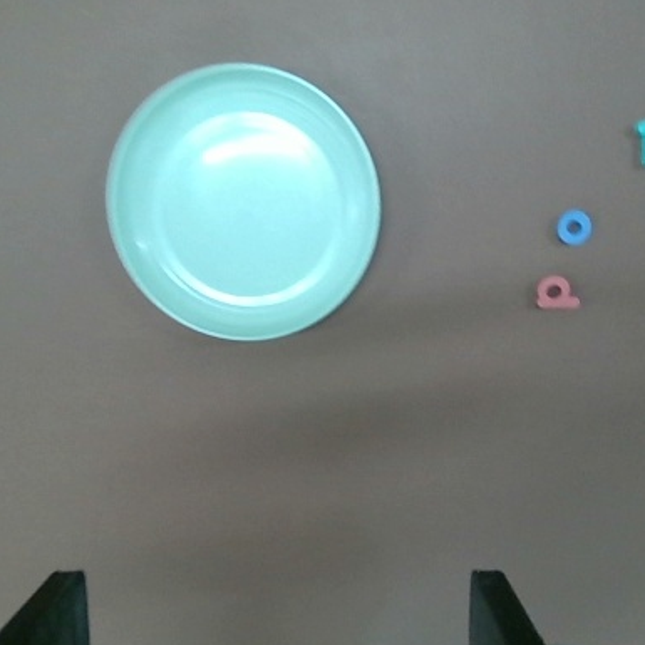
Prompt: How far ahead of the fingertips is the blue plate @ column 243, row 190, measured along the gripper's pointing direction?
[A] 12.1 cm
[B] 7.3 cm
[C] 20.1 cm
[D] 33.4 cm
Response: D

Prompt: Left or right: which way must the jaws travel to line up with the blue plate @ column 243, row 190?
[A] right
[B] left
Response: B

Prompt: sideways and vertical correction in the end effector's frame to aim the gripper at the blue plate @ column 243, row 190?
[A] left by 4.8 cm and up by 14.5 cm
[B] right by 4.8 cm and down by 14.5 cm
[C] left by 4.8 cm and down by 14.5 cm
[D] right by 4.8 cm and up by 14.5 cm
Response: A

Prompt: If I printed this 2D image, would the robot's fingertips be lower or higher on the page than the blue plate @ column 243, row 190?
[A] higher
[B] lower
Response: B

